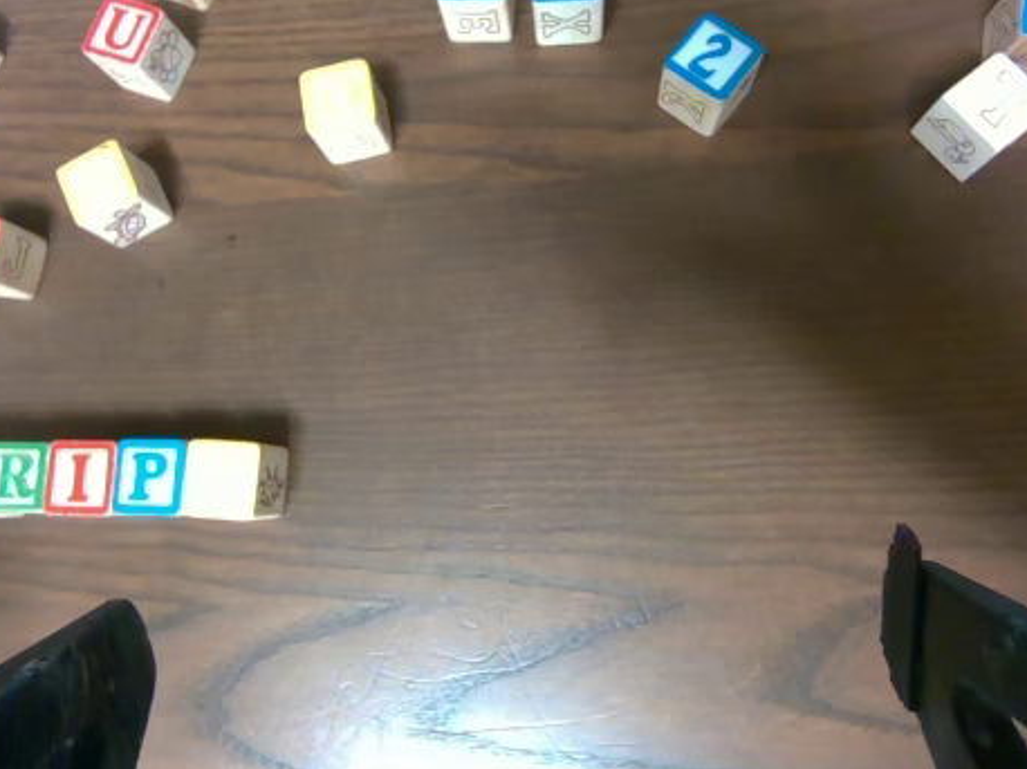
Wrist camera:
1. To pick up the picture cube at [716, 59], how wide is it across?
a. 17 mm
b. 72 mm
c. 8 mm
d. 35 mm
d
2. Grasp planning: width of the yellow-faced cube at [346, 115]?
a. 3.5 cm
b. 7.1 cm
a
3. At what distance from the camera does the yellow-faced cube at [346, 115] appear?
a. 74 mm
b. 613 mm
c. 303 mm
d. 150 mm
c
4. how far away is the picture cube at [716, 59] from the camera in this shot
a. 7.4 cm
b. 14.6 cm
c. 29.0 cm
c
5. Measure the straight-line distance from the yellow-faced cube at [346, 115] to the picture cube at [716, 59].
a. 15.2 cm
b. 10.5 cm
a
